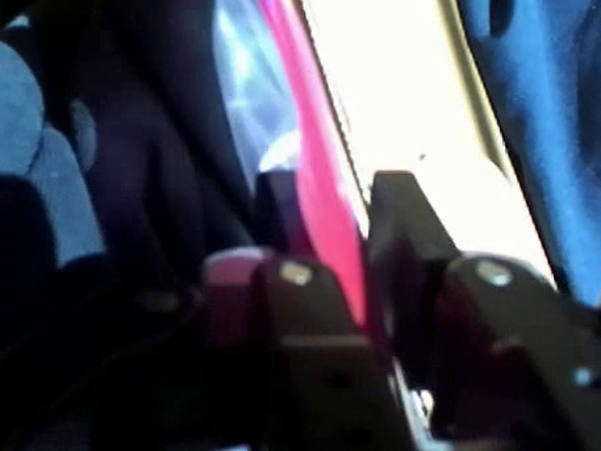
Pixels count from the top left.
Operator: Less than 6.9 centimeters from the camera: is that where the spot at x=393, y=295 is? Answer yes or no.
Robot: No.
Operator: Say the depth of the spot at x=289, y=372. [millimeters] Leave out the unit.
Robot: 103
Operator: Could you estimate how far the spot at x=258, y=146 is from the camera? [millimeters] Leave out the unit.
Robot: 192
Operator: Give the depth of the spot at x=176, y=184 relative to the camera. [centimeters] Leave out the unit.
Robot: 19.9
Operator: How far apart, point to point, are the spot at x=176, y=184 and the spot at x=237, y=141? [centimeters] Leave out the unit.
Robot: 1.6
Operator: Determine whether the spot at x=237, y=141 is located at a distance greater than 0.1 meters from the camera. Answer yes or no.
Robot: Yes.
